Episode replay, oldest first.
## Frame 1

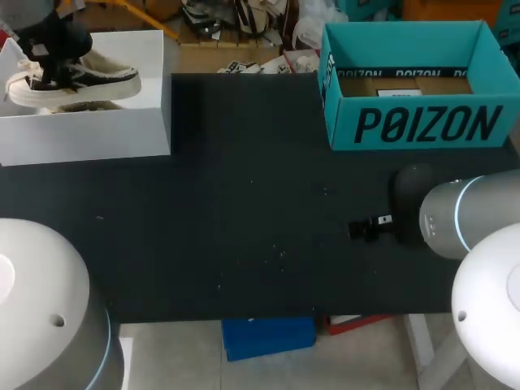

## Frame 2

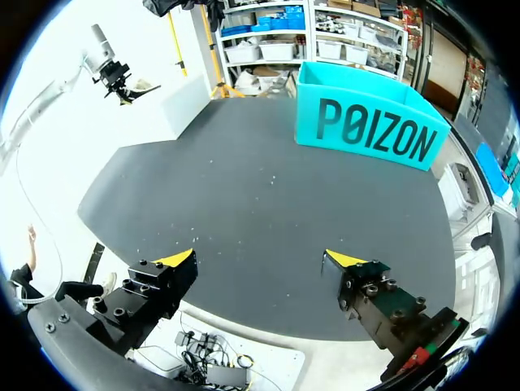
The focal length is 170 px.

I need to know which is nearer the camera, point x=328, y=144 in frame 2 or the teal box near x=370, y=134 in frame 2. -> the teal box near x=370, y=134 in frame 2
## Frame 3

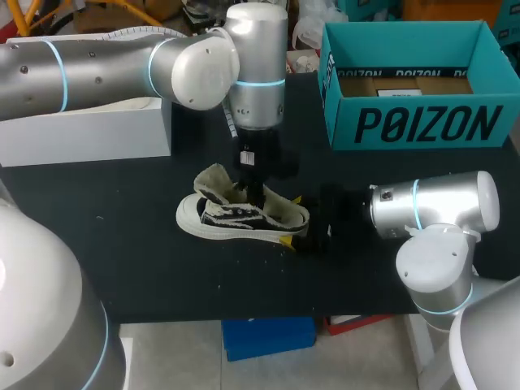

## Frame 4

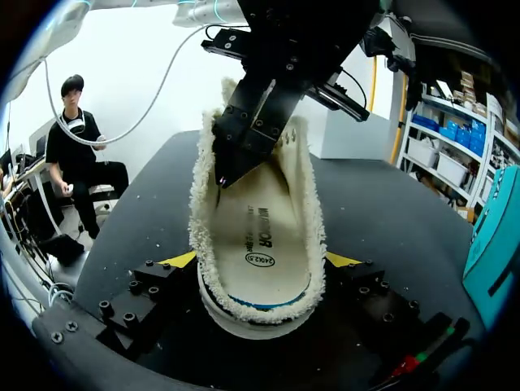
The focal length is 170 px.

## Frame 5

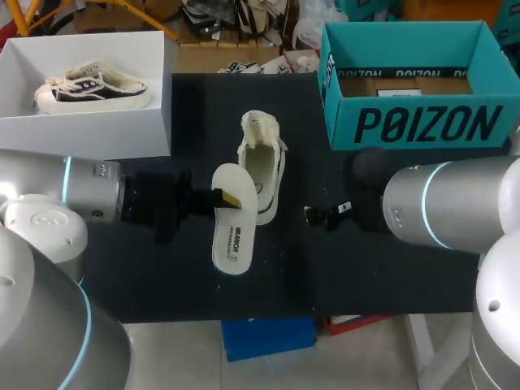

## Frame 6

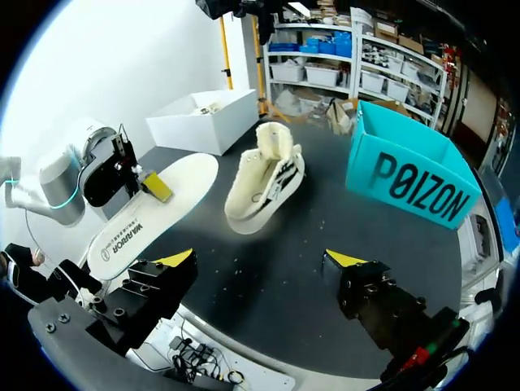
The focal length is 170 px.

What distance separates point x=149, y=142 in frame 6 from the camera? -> around 135.5cm
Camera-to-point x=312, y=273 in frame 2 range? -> around 22.8cm
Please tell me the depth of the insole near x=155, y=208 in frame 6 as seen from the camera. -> around 18.7cm
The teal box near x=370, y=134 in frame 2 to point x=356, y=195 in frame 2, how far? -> around 14.5cm
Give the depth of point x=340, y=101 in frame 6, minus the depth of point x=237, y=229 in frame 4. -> 149.5cm
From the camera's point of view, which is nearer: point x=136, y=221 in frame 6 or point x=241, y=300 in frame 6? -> point x=136, y=221 in frame 6
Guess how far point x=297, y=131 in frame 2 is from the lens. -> around 37.0cm
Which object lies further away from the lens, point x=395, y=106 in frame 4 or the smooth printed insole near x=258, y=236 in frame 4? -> point x=395, y=106 in frame 4
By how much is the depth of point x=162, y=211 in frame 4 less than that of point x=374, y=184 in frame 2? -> 13.4cm
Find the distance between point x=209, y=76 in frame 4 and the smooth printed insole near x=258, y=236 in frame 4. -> around 139.7cm
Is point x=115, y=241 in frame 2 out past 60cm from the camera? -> nope
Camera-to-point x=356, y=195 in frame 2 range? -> around 29.6cm
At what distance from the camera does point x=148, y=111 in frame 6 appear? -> around 121.5cm
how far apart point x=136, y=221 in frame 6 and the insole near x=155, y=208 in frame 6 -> around 3.1cm
